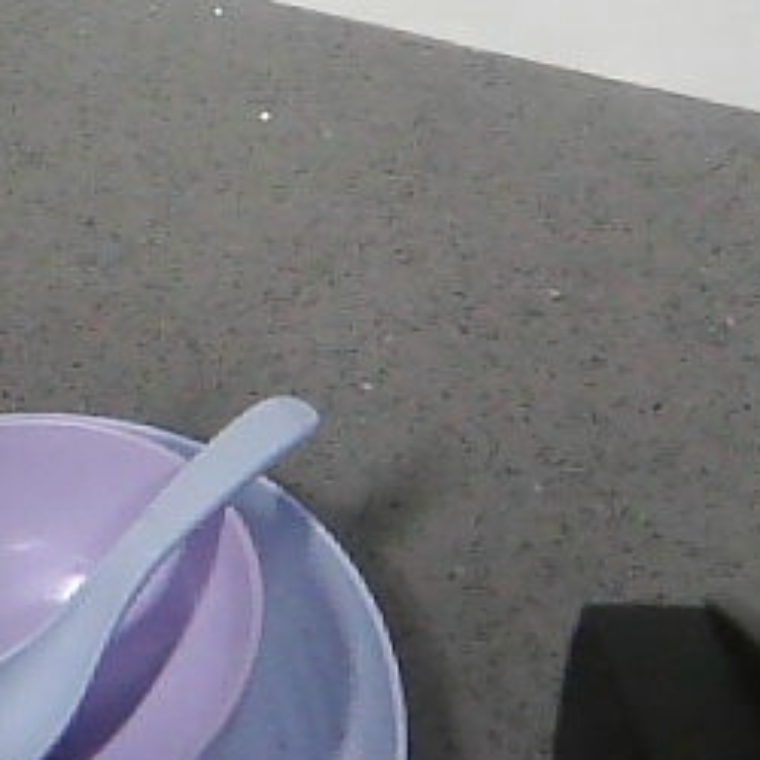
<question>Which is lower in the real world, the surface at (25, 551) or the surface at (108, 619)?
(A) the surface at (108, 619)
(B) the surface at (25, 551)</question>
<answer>B</answer>
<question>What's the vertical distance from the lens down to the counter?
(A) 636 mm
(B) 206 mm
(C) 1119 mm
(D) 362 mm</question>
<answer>D</answer>
